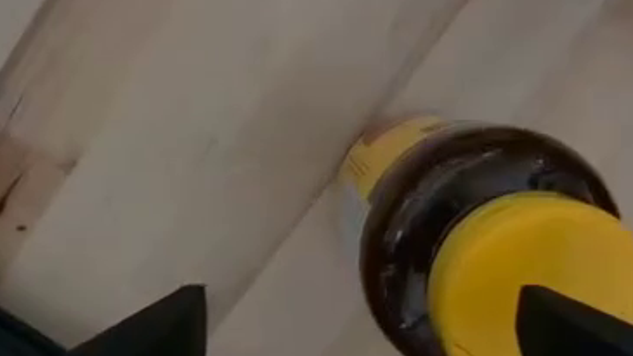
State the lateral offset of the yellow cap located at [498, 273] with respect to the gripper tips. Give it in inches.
right by 1.1 in
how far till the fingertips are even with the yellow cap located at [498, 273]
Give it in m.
~0.012 m
